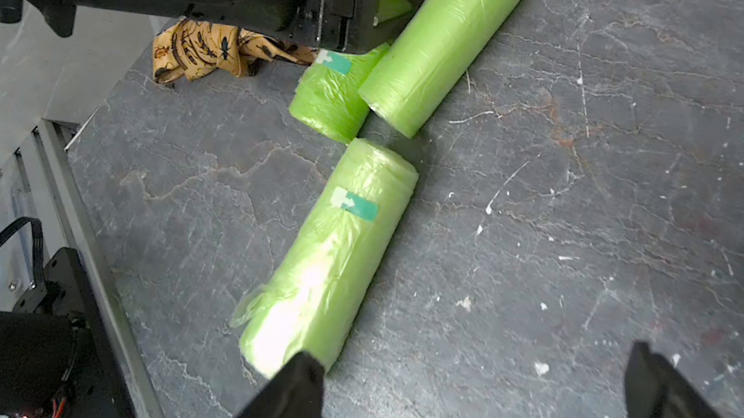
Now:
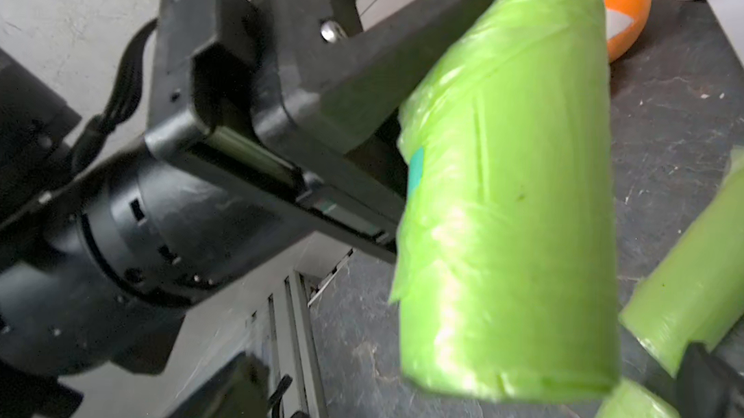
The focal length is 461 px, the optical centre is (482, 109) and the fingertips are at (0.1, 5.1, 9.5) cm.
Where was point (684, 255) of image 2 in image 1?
[413, 30]
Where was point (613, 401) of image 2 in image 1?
[345, 155]
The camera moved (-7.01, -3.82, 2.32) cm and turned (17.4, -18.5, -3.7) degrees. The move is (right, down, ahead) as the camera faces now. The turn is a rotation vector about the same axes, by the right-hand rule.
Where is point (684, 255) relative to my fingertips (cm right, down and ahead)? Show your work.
Same point in image 1: (413, 30)
Lens distortion: small
Corrected for the turn = (413, 30) rotated by (-17.4, 18.5, 3.7) degrees = (565, 173)
Disparity in x = 565 - 684 = -119 px
Pixels from centre = 565 - 482 = 83 px
Depth = (focal length * move right - pixels from centre * move ahead) / disparity = (461 * (-7.01) - 83 * 2.32) / (-119) = (-3231.61 - 192.56) / (-119) = -3424.17 / (-119) = 28.8 cm
Right of the camera ≈ 12.6 cm
Down from the camera ≈ 8.5 cm
Offset = (right, down, depth) - fingertips = (12.6, 8.5, 28.8) - (0.1, 5.1, 9.5) = (12.5, 3.4, 19.3) cm
Would closing now pinch that exact spot? no
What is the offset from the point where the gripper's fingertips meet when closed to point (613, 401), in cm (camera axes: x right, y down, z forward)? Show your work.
Same point in image 1: (345, 155)
Lens distortion: small
Corrected for the turn = (345, 155) rotated by (-17.4, 18.5, 3.7) degrees = (487, 296)
Disparity in x = 487 - 613 = -126 px
Pixels from centre = 487 - 482 = 5 px
Depth = (focal length * move right - pixels from centre * move ahead) / disparity = (461 * (-7.01) - 5 * 2.32) / (-126) = (-3231.61 - 11.6) / (-126) = -3243.21 / (-126) = 25.7 cm
Right of the camera ≈ 7.3 cm
Down from the camera ≈ 15.2 cm
Offset = (right, down, depth) - fingertips = (7.3, 15.2, 25.7) - (0.1, 5.1, 9.5) = (7.2, 10.1, 16.2) cm
Would closing now pinch that exact spot? no
